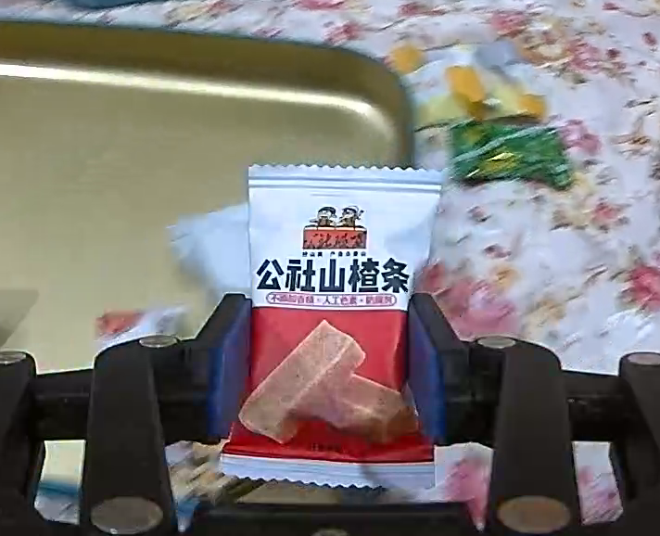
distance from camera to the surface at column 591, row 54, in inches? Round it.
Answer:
14 inches from the camera.
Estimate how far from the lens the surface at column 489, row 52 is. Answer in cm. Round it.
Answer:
The depth is 33 centimetres.
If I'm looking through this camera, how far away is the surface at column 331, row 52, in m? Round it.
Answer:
It's roughly 0.31 metres from the lens.
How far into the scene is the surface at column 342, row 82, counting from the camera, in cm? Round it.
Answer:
Maybe 32 centimetres.
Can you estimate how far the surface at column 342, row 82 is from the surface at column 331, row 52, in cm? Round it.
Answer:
The distance is about 2 centimetres.
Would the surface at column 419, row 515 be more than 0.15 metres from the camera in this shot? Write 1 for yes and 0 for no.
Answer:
0
